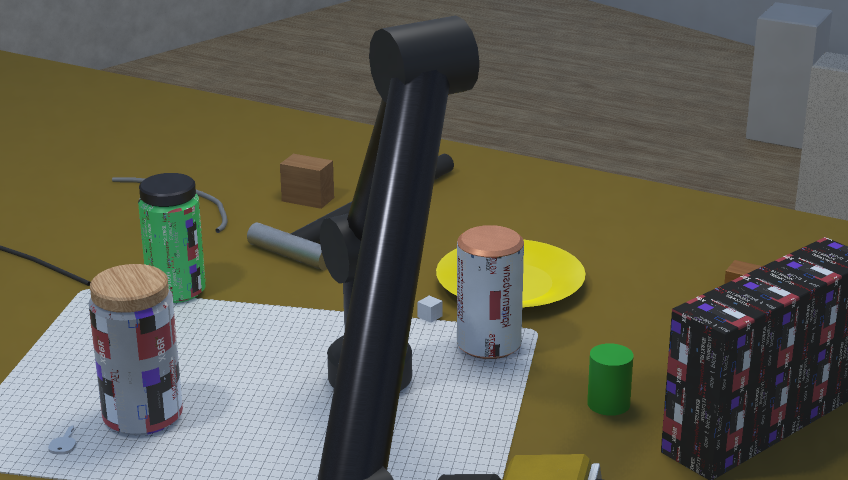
Which of the point at (154, 256) and the jar at (135, 349) is at the greater distance from the camera?
Answer: point at (154, 256)
Which of the point at (117, 200) and the cylinder at (610, 379) is at the greater distance from the camera?
Answer: point at (117, 200)
Which of the point at (120, 247) and the key at (63, 443) is at the greater distance from the camera?
Answer: point at (120, 247)
Which of the can at (489, 291) and the point at (387, 233) is at the greater distance from the camera?
Answer: can at (489, 291)
Which of the point at (169, 312) and the point at (426, 165) is at the greater distance from the camera?
Answer: point at (169, 312)
What's the camera's distance to the point at (538, 99), in cm? Roughly is fine. Just the number.
Answer: 461
